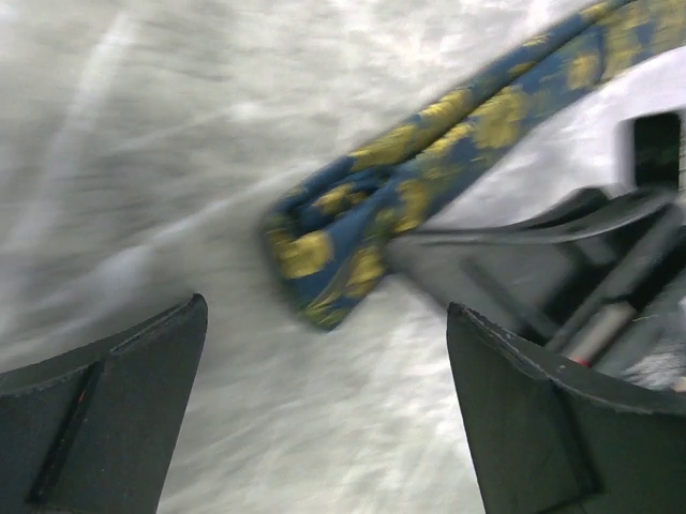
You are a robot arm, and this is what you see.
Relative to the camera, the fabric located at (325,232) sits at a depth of 14.0 centimeters.
